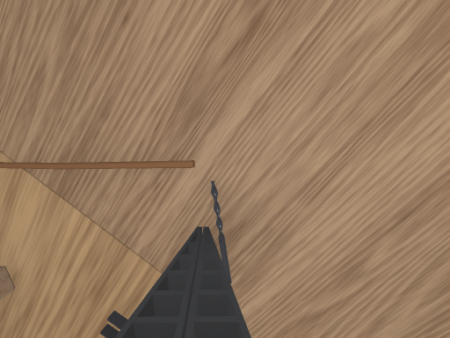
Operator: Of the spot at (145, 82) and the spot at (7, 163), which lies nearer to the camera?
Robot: spot at (145, 82)
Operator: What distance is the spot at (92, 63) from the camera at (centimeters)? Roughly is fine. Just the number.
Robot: 13
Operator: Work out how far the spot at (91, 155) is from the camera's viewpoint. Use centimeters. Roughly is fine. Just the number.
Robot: 14
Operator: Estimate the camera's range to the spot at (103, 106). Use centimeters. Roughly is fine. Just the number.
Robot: 13
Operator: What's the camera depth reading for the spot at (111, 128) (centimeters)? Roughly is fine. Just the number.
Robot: 13
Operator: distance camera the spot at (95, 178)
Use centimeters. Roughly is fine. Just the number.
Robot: 14
